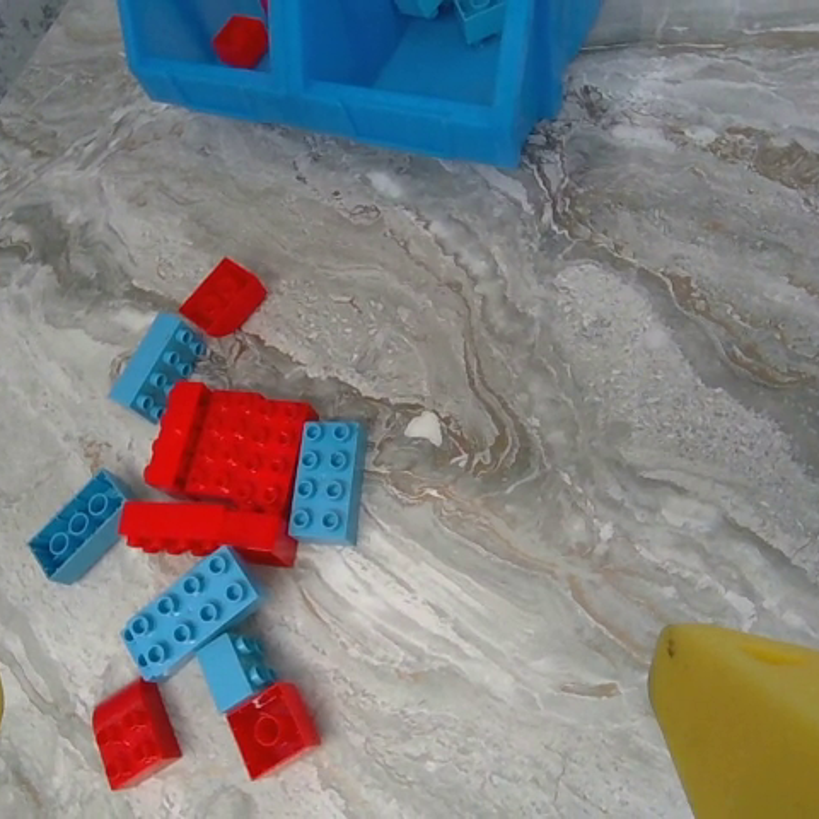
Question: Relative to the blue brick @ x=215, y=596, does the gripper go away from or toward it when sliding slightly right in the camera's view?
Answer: away from

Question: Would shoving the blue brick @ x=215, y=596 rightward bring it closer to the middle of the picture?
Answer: yes

